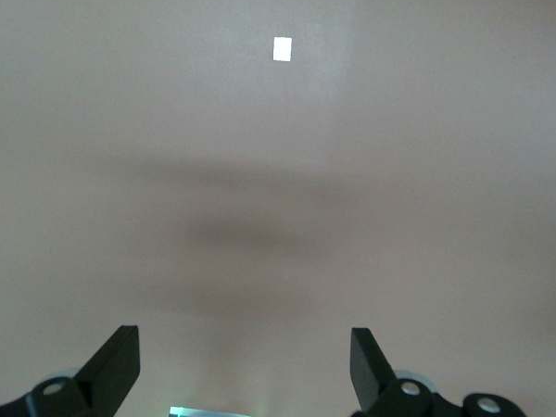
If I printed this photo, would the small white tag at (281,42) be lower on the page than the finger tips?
no
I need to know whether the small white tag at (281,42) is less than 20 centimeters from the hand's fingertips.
no
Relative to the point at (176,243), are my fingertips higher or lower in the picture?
lower
